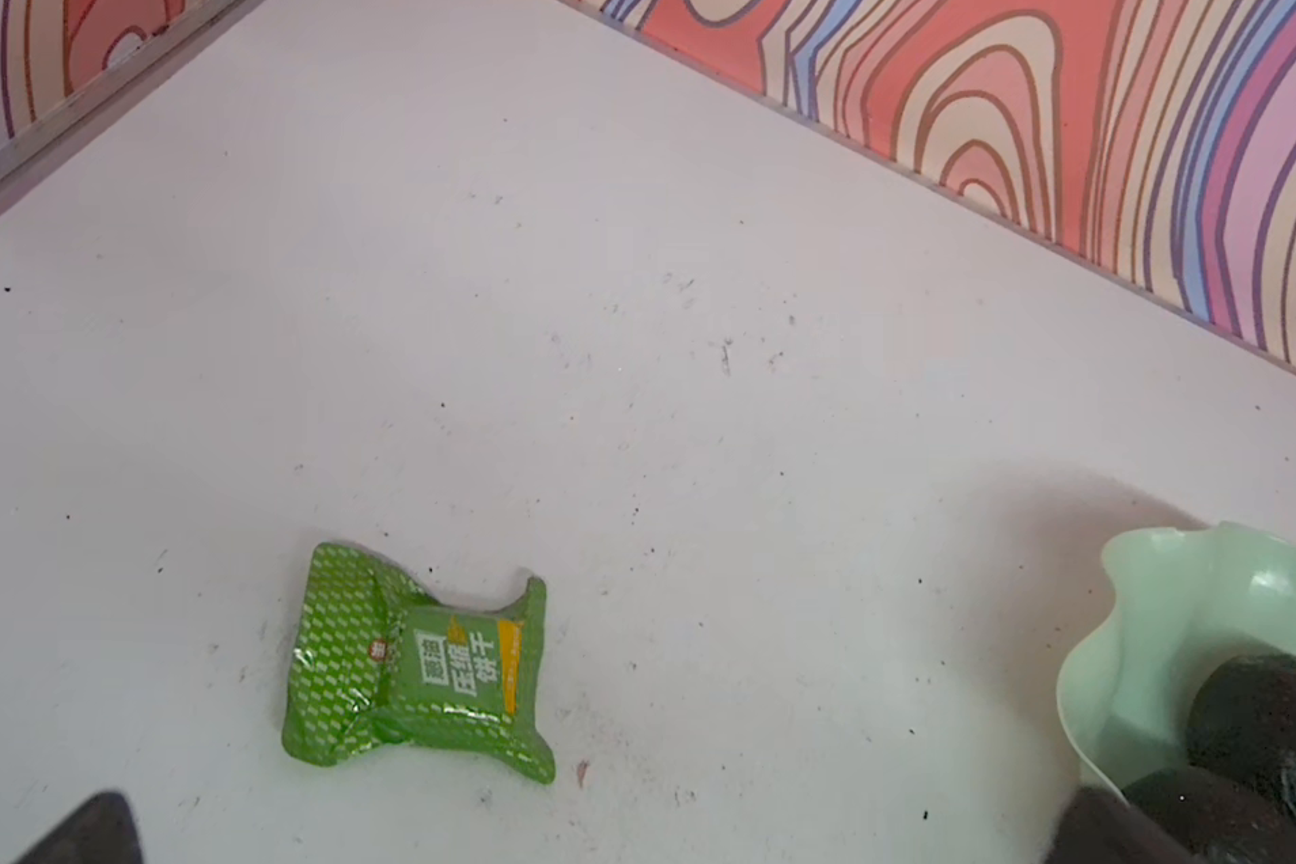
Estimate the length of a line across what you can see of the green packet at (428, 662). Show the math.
Actual size ≈ 8.2 cm
Edge pixels: (292, 652), (538, 671)
Size in the image = √((538 - 292)² + (671 - 652)²) = 247 px
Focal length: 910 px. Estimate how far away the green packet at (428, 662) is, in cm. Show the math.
Depth = focal length × actual size / size in the image = 910 × 8.2 / 247 = 30.2 cm
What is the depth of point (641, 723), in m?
0.331
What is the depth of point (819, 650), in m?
0.369
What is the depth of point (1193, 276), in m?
0.603
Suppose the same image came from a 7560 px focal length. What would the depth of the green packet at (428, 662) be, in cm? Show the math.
Depth = focal length × actual size / size in the image = 7560 × 8.2 / 247 = 251.0 cm
